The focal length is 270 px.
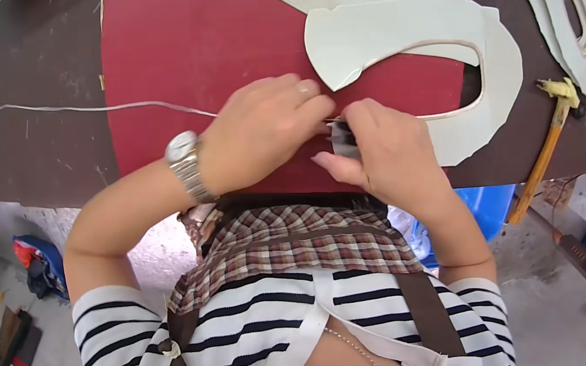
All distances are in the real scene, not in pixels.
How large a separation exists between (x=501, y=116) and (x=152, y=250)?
1.45m

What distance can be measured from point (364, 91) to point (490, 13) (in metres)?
0.19

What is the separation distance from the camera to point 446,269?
323mm

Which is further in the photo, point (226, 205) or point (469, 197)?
point (469, 197)

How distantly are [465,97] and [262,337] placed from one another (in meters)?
0.31

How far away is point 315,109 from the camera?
205 millimetres

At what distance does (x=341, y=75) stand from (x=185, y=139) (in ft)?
0.48

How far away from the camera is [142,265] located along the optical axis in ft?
4.20

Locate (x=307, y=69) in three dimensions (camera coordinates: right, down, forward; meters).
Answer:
(0.012, -0.103, 0.227)

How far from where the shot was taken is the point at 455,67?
0.23m

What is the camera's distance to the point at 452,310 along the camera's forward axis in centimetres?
19.1

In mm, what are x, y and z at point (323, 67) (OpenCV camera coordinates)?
(26, -103, 222)

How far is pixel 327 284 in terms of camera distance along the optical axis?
0.22 meters

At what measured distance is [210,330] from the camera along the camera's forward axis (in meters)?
0.18

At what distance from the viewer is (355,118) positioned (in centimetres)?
21.5

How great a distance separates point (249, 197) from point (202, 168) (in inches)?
7.67

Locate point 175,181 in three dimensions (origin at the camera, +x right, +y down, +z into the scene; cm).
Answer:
(-9.7, -0.1, 20.5)

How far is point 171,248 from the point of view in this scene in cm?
123.3

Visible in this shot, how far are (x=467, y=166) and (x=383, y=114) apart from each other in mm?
149
